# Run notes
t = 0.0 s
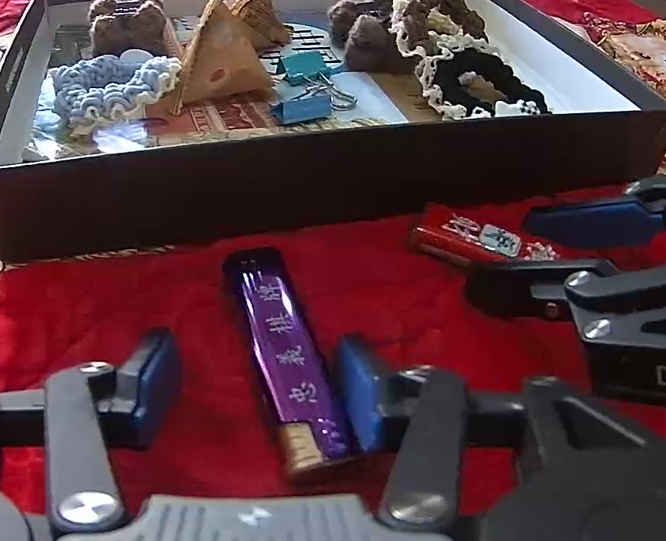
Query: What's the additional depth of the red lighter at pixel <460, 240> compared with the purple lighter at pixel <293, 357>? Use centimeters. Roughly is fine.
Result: 5 cm
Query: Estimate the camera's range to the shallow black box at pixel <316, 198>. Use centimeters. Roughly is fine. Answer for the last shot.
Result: 20 cm
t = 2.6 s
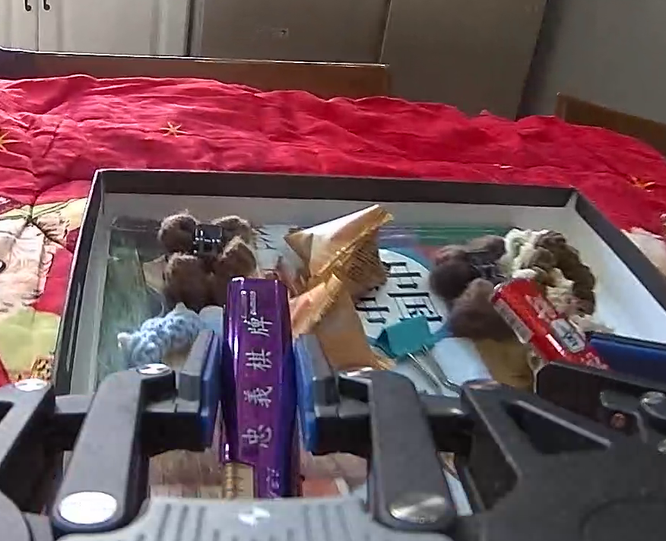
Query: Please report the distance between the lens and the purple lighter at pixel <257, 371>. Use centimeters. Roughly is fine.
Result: 13 cm
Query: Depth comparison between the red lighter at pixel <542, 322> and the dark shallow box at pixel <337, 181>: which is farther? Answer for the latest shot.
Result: the dark shallow box
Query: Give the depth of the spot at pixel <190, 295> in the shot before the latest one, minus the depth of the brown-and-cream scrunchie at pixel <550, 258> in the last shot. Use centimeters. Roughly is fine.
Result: -9 cm
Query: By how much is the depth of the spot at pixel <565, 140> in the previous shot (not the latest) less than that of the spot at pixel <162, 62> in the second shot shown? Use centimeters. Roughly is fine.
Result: 35 cm
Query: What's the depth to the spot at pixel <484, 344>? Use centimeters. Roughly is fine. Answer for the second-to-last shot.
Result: 18 cm
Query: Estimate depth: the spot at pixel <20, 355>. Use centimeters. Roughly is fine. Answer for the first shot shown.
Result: 15 cm
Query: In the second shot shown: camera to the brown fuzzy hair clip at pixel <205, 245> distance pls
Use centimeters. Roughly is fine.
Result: 25 cm
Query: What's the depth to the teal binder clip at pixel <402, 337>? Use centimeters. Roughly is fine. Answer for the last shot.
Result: 26 cm
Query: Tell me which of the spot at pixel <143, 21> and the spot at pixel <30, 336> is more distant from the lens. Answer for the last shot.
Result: the spot at pixel <143, 21>
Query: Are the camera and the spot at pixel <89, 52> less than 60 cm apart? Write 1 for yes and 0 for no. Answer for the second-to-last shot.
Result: 1
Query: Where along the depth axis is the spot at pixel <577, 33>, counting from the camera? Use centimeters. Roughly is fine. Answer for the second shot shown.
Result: 134 cm
